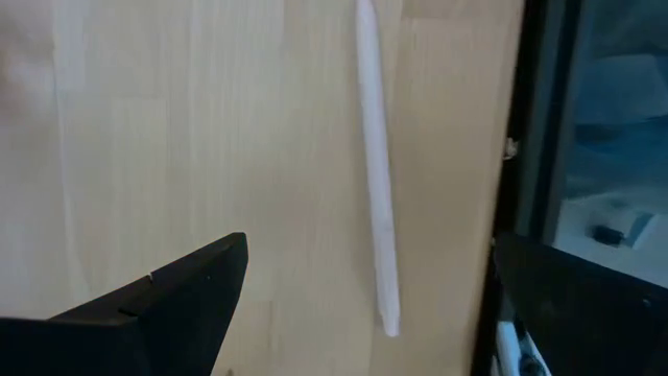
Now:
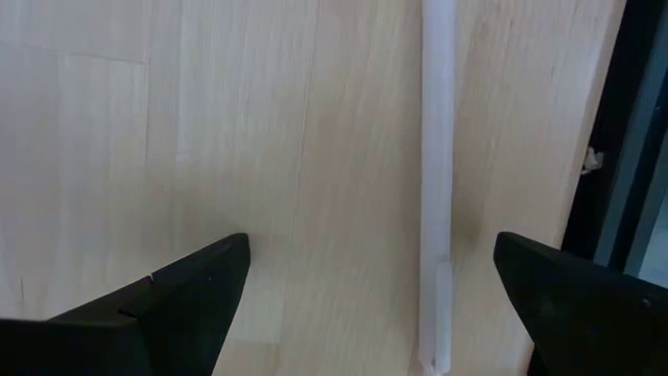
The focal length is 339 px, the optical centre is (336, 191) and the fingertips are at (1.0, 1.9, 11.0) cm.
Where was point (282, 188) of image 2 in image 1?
[266, 190]
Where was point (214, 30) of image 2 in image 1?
[211, 80]
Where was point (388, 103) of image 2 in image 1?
[338, 120]
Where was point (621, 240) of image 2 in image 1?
[538, 212]
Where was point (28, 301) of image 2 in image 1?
[93, 278]
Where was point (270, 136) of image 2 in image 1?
[255, 152]
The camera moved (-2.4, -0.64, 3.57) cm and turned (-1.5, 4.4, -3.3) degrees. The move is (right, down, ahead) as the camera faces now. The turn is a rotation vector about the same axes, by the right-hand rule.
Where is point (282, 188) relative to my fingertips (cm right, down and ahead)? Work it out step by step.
Match in image 1: (266, 190)
Lens distortion: small
With the camera's turn undone = (266, 190) rotated by (1.5, -4.4, 3.3) degrees = (239, 176)
Disparity in x = 239 − 282 = -43 px
Pixels from centre = 239 − 336 = -97 px
Depth = (focal length × move right − pixels from centre × move ahead) / disparity = (339 × (-2.4) − (-97) × 3.57) / (-43) = (-813.6 − (-346.29)) / (-43) = -467.31 / (-43) = 10.9 cm
Right of the camera = (x − centre x) × depth / focal length = (282 − 336) × 10.9 / 339 = -1.7 cm
Down from the camera = (y − centre y) × depth / focal length = (188 − 191) × 10.9 / 339 = -0.1 cm
Offset = (right, down, depth) − fingertips = (-1.7, -0.1, 10.9) − (1.0, 1.9, 11.0) = (-2.7, -2.0, -0.1) cm
Between the fingers? no
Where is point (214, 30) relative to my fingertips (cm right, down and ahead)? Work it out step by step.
Match in image 1: (211, 80)
Lens distortion: small
With the camera's turn undone = (211, 80) rotated by (1.5, -4.4, 3.3) degrees = (186, 58)
Disparity in x = 186 − 214 = -28 px
Pixels from centre = 186 − 336 = -150 px
Depth = (focal length × move right − pixels from centre × move ahead) / disparity = (339 × (-2.4) − (-150) × 3.57) / (-28) = (-813.6 − (-535.5)) / (-28) = -278.1 / (-28) = 9.9 cm
Right of the camera = (x − centre x) × depth / focal length = (214 − 336) × 9.9 / 339 = -3.6 cm
Down from the camera = (y − centre y) × depth / focal length = (30 − 191) × 9.9 / 339 = -4.7 cm
Offset = (right, down, depth) − fingertips = (-3.6, -4.7, 9.9) − (1.0, 1.9, 11.0) = (-4.6, -6.6, -1.1) cm
Between the fingers? no
